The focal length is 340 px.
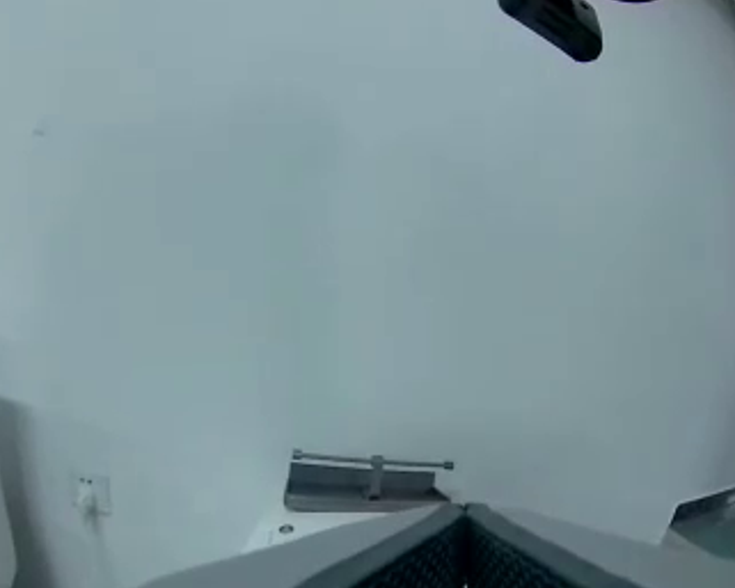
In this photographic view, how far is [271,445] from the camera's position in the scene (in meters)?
0.576

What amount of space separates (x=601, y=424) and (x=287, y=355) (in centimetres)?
73.9

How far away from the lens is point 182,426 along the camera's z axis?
55.5 centimetres

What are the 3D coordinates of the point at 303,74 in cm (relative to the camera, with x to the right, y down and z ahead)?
(-12.7, -39.3, 59.3)

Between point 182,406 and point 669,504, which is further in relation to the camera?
point 669,504

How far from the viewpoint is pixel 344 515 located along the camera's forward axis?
0.492 metres

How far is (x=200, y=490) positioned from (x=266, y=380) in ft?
0.796

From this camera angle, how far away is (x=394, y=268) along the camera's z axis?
2.004 ft

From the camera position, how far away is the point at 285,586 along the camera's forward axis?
0.060 meters

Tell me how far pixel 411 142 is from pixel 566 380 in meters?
0.597

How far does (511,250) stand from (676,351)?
64.0cm

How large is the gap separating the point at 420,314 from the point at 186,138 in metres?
0.506

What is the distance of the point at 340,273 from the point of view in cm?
59.8

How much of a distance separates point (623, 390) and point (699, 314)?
41.1 cm

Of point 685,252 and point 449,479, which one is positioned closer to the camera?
point 449,479

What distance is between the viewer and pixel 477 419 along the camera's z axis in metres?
0.629

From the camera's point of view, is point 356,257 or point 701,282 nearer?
point 356,257

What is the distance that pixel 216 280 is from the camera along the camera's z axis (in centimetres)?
57.0

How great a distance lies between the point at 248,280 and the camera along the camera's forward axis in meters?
0.577

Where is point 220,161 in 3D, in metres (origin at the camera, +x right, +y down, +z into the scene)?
(-0.248, -0.221, 0.573)

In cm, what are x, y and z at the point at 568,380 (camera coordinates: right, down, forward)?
(44.5, 19.1, 66.3)
